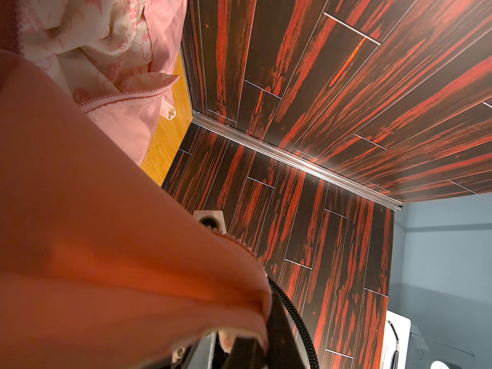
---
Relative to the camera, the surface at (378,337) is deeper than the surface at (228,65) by 191 mm.
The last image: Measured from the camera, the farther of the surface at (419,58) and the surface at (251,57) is the surface at (251,57).
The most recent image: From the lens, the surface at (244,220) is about 761 mm away.
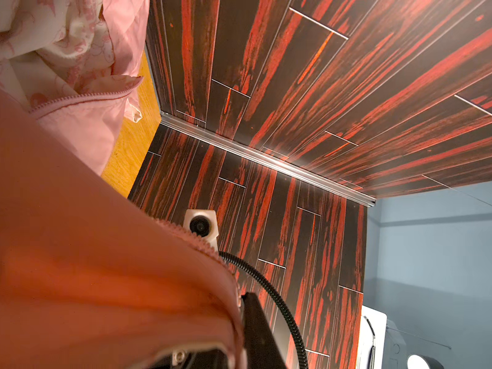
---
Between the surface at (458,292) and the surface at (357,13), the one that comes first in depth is the surface at (357,13).
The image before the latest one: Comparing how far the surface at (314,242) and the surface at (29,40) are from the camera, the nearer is the surface at (29,40).
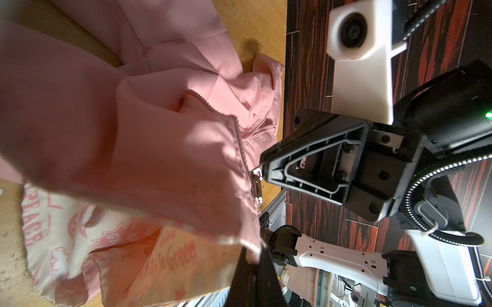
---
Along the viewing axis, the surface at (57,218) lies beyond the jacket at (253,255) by 87 mm.
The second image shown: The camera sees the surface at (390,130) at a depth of 521 mm.
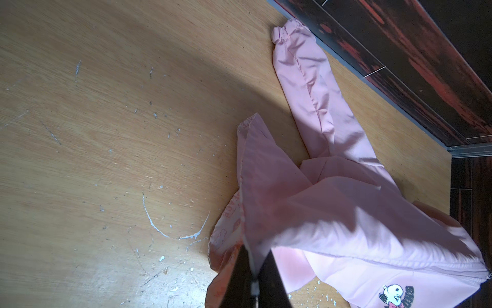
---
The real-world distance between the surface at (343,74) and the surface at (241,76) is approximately 278 mm.
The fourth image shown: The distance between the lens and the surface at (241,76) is 325 mm.
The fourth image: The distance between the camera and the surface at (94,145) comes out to 229 mm.
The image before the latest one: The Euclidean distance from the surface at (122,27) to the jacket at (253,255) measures 236 mm.
